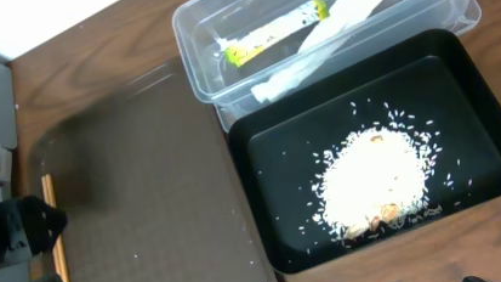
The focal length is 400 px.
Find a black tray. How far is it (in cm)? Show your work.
Pixel: (420, 77)
Edge pixels: (247, 196), (497, 100)
Span in pixels = √((497 − 247)² + (196 − 100)²) = 268 px
Actual span ≈ 28.0 cm
Distance from the camera = focal length × actual span ÷ span in pixels = 400 × 28.0 ÷ 268 = 41.8 cm
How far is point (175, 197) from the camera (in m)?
0.505
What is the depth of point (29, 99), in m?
0.635
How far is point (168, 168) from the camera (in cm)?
51.9
